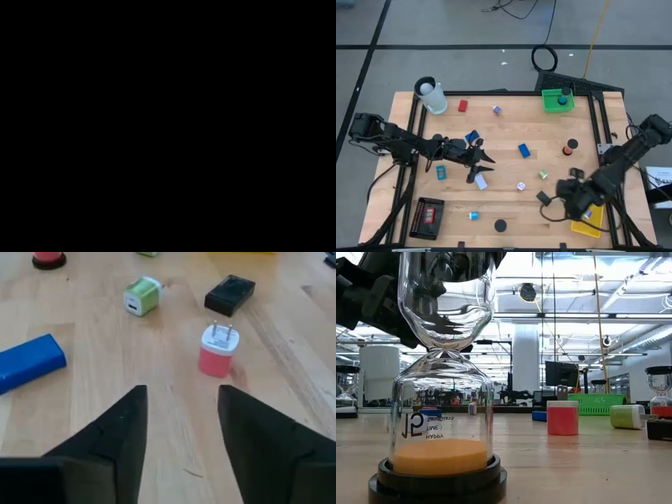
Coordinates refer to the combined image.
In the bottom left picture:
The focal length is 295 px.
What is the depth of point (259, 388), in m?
0.25
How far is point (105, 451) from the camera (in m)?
0.06
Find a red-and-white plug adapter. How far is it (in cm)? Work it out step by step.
Location: (217, 349)
Endpoints: (214, 376), (222, 324)
Apparent span = sqrt((222 - 214)^2 + (376 - 324)^2) = 53 px
Actual span ≈ 4.6 cm
Distance from the camera = focal length * actual span / apparent span = 295 * 4.6 / 53 = 25.6 cm
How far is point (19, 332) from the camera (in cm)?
30.2
